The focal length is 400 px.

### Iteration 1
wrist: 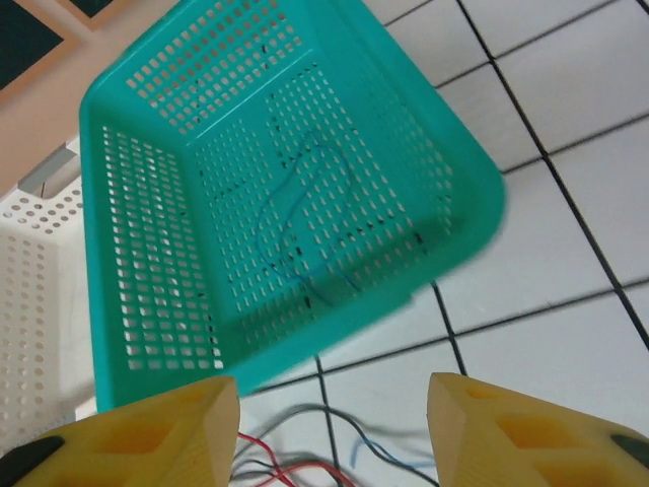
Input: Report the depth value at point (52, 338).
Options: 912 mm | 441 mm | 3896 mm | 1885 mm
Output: 441 mm

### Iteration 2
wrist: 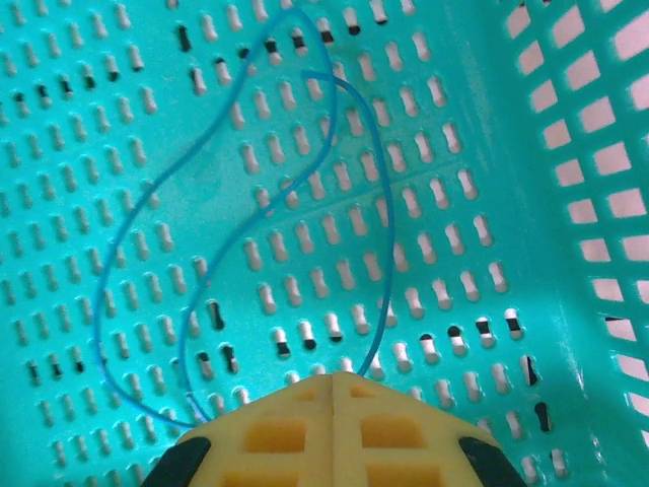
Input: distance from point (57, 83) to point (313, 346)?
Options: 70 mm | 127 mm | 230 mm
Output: 127 mm
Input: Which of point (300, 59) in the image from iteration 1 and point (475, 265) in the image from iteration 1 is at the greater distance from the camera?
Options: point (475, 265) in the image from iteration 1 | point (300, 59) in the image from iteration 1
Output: point (300, 59) in the image from iteration 1
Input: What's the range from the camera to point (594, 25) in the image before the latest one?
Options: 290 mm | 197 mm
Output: 290 mm
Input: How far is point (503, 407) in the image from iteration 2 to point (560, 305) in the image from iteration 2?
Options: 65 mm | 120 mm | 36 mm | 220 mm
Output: 36 mm
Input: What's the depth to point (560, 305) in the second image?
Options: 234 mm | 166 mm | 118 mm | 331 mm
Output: 118 mm
